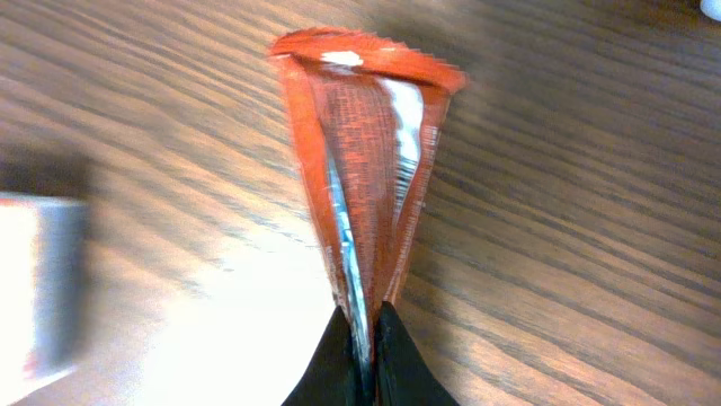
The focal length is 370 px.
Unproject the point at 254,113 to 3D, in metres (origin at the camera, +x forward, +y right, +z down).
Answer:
(0.152, -0.043, -0.037)

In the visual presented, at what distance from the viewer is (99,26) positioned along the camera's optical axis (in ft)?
0.515

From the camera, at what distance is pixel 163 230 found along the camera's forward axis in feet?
0.509

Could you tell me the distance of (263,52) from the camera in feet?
0.498

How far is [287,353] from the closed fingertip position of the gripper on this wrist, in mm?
69

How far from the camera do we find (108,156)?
15.7 cm

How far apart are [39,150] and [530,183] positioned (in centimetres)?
20.9

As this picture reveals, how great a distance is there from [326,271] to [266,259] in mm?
25

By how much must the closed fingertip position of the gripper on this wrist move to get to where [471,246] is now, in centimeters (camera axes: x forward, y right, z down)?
(5.1, 4.6, -1.7)

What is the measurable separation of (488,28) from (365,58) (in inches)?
2.04

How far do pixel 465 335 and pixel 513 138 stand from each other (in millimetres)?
81

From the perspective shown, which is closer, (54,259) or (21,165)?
(54,259)

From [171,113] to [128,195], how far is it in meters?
0.040

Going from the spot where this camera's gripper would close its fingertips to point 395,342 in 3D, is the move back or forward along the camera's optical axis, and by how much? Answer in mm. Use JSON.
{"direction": "back", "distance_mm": 23}

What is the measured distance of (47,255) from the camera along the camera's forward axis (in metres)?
0.136

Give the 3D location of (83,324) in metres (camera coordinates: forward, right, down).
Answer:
(0.158, -0.119, 0.054)

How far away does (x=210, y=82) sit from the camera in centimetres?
15.3

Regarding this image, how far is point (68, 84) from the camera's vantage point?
6.23 inches

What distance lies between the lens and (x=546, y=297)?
0.470 feet

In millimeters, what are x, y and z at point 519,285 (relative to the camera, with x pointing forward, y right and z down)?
(144, 64, 33)

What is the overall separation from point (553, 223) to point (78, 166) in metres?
0.201

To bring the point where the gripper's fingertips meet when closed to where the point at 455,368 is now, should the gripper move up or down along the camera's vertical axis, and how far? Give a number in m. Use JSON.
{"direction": "down", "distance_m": 0.032}

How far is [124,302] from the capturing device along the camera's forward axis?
157 millimetres
